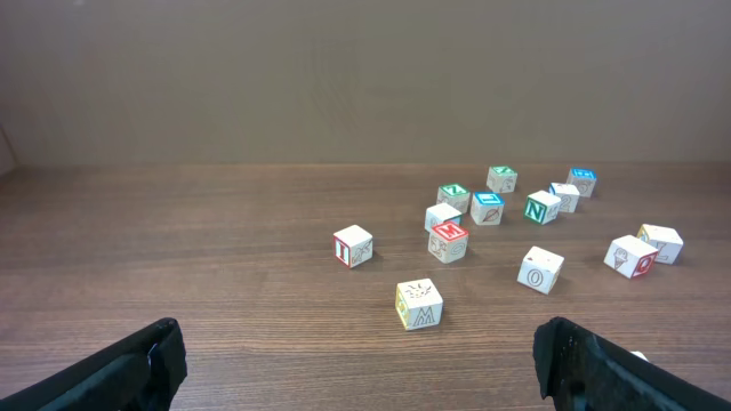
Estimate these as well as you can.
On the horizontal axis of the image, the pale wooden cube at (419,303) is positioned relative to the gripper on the right.
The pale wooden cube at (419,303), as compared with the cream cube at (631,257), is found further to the left in the image.
